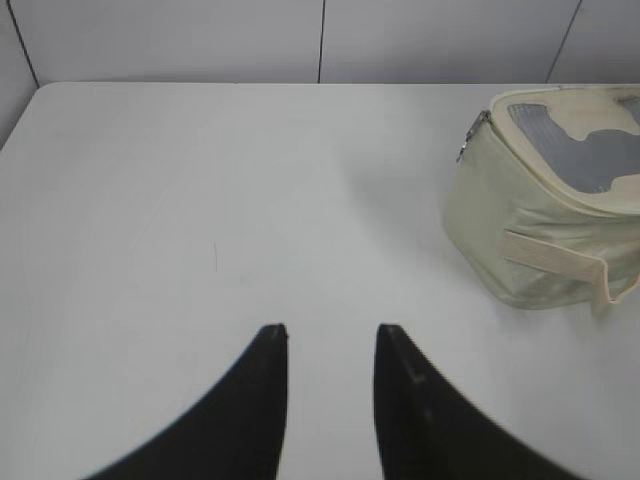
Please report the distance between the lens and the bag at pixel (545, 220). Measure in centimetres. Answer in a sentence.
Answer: It's about 36.8 cm away.
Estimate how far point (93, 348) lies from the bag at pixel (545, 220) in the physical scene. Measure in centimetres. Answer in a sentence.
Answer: It comes to 35.5 cm.
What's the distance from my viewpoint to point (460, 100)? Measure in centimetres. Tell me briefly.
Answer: Somewhere near 68.4 cm.
